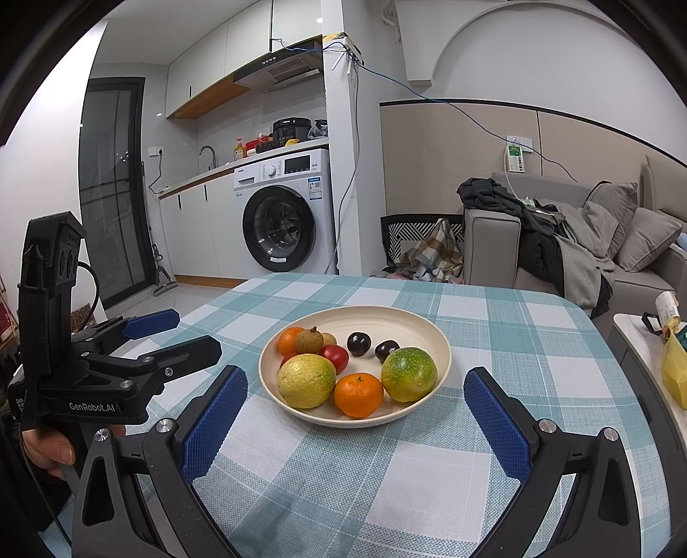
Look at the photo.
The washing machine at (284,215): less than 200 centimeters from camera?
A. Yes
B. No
A
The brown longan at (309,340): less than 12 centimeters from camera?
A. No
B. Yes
A
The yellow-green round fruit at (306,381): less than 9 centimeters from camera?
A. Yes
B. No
B
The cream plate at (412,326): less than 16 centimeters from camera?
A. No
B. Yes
A
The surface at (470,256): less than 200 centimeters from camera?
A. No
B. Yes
B
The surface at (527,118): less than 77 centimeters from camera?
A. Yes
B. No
B
